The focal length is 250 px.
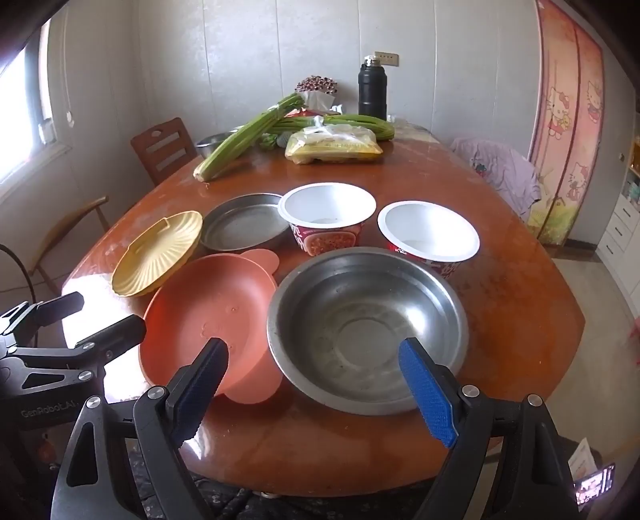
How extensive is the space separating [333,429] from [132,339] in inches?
5.64

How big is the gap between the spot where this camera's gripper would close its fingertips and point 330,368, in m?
0.063

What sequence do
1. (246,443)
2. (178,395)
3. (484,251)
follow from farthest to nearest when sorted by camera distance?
(484,251) > (246,443) > (178,395)

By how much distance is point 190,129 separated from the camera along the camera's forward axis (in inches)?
44.34

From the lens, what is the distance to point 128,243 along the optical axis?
34.0 cm

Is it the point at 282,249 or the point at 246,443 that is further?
the point at 282,249

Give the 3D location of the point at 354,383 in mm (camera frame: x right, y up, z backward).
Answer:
(28, -82, -169)

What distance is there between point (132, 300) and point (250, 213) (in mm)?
210

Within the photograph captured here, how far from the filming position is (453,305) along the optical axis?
0.168 m

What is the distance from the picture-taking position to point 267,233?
0.316 m

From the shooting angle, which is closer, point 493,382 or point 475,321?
point 493,382

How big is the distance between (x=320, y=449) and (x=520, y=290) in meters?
0.276

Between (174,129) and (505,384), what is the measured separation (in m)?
1.583

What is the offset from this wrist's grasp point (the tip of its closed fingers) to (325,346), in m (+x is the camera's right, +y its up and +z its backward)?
(0.007, -0.022, -0.064)

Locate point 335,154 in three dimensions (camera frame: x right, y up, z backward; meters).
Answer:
(0.042, 0.252, -0.482)

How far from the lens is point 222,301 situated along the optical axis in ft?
0.754

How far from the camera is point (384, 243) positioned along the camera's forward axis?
293 millimetres

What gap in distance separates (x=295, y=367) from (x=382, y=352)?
0.081 m

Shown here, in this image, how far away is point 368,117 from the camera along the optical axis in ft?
2.075

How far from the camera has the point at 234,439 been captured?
0.141m

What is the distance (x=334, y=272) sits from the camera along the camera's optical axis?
0.693 ft

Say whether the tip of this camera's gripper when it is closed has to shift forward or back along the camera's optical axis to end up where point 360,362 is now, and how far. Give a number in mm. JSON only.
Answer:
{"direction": "forward", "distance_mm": 54}

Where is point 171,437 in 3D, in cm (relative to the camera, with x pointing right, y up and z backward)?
(-4.3, -4.8, -5.1)

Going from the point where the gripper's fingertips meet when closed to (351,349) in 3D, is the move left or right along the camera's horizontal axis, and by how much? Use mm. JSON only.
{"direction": "right", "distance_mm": 27}

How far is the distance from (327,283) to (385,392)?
101 millimetres

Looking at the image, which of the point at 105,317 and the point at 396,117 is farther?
the point at 396,117

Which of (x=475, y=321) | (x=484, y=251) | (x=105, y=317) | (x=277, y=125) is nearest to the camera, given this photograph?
(x=475, y=321)
